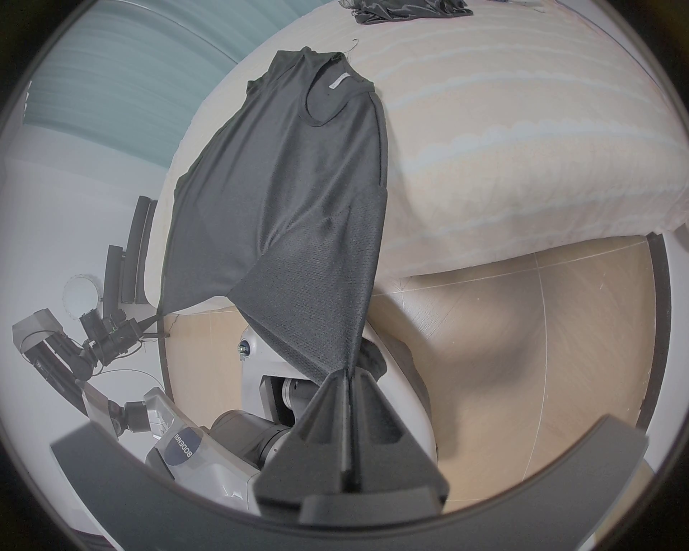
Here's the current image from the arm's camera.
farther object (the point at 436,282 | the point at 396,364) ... point at 436,282
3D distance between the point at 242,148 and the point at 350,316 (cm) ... 32
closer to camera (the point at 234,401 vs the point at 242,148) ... point at 242,148
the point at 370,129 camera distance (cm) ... 15
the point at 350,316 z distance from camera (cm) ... 11
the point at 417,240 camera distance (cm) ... 19
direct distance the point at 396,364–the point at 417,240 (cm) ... 25
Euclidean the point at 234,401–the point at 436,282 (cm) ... 121
